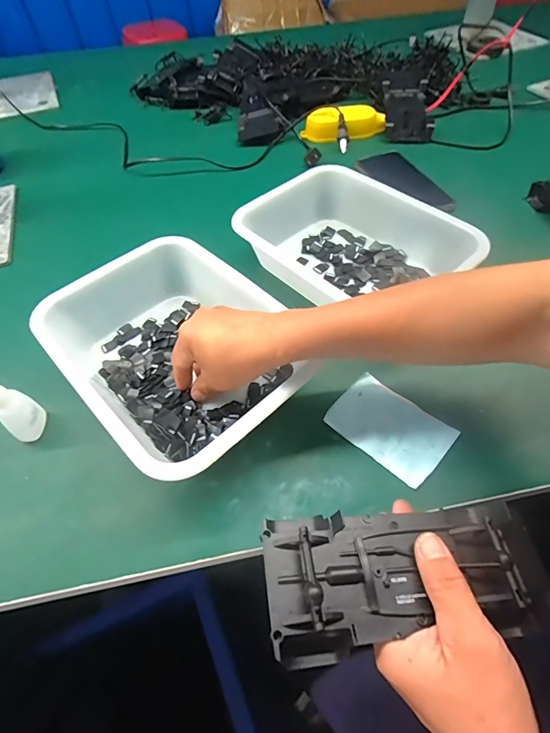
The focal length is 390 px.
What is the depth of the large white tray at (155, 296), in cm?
38.0
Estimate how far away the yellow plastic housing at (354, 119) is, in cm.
66.2
